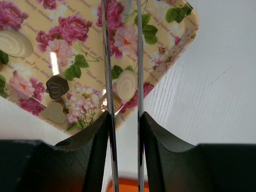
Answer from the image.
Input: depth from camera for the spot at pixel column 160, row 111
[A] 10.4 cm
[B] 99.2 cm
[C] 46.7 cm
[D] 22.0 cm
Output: [D]
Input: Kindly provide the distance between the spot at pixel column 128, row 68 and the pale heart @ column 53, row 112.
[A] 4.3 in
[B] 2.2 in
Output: [A]
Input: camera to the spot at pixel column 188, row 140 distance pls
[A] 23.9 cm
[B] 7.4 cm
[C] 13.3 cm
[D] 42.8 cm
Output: [A]
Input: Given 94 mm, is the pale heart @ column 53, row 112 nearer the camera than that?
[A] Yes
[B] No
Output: [B]
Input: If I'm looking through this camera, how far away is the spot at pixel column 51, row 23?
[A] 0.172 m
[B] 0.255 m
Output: [A]
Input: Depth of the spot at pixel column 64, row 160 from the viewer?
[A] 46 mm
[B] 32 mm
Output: [A]
